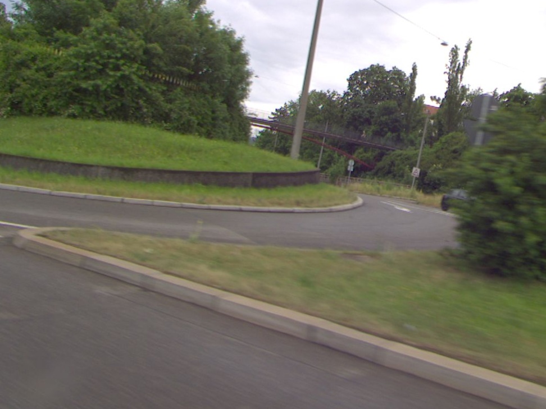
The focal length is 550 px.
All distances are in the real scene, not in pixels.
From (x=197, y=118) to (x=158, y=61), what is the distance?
11.0 feet

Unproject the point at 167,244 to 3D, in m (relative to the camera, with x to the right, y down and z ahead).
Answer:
(-1.72, 0.64, 9.83)

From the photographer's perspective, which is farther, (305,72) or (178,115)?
(305,72)

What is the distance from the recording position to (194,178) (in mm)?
20569

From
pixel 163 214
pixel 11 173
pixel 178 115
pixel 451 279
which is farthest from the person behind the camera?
pixel 178 115

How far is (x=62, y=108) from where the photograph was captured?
88.5ft

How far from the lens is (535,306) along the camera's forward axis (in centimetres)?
712

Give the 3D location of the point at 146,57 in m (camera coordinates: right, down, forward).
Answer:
(-5.97, -6.86, 28.09)

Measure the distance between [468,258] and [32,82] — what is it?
23.4 metres

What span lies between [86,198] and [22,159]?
441cm

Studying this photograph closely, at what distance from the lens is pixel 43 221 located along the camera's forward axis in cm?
1200

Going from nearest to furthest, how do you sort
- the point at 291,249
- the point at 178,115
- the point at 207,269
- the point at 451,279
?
the point at 207,269 < the point at 451,279 < the point at 291,249 < the point at 178,115

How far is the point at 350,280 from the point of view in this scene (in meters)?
8.18

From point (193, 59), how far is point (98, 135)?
8818mm

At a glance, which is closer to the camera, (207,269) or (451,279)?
(207,269)

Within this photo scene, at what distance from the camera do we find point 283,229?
1508 centimetres

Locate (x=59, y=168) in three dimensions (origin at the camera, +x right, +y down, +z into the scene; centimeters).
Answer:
(-701, -119, 2015)

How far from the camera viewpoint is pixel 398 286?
7.82m

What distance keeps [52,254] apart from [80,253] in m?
0.42

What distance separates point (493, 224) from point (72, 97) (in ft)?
75.2

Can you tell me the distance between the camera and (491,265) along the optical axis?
9.13 meters

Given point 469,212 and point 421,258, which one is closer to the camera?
point 469,212

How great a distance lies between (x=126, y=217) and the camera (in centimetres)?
1423
